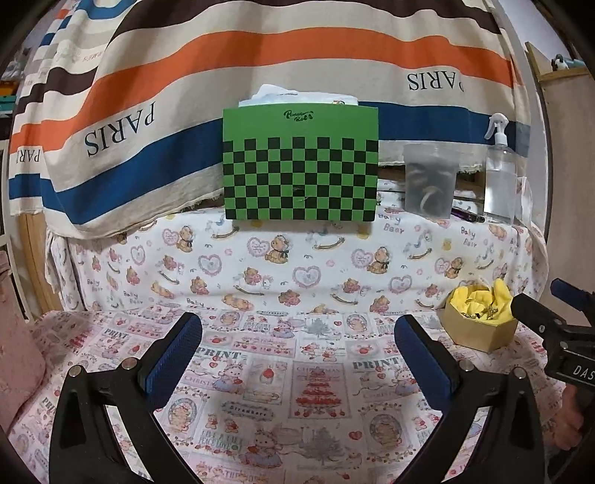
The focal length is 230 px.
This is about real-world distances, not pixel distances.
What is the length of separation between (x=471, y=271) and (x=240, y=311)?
1.201ft

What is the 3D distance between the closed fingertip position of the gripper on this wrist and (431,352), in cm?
8.0

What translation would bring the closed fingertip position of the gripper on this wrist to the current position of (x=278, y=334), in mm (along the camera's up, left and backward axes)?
(-73, 22, -139)

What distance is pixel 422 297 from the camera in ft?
0.995

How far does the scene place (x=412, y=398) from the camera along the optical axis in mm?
161

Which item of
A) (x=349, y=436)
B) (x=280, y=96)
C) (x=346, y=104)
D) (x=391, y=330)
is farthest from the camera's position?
(x=391, y=330)

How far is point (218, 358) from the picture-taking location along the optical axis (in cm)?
21.9

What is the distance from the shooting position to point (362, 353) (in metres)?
0.237

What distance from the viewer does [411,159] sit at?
11.21 inches

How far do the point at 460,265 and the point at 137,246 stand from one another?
50.3cm

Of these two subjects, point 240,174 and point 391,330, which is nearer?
point 240,174

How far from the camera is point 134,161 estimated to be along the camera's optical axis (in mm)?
242

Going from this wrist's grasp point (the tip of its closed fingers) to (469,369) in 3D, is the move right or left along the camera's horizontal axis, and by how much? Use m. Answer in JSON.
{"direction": "right", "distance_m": 0.063}

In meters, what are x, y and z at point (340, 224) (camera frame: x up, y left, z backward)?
(0.029, -0.054, -0.276)

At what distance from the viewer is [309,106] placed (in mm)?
210

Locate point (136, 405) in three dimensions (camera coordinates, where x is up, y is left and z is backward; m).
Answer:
(-0.047, 0.048, -0.044)

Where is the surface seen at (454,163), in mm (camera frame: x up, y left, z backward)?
(122, -229, -253)

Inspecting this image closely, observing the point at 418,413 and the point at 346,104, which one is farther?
the point at 346,104

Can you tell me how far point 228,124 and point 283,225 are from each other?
0.455 feet

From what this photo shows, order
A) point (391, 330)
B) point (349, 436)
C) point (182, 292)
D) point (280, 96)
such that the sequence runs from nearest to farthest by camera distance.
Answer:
point (349, 436) < point (280, 96) < point (391, 330) < point (182, 292)

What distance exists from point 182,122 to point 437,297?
449mm

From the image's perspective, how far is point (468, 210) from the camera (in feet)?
1.158

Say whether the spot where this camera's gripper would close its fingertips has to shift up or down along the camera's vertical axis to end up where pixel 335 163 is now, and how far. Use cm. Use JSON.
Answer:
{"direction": "up", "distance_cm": 12.6}

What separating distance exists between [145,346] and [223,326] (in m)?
0.112

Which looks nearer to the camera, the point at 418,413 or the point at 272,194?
the point at 418,413

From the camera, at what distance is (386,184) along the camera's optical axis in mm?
361

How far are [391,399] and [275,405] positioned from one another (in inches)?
4.22
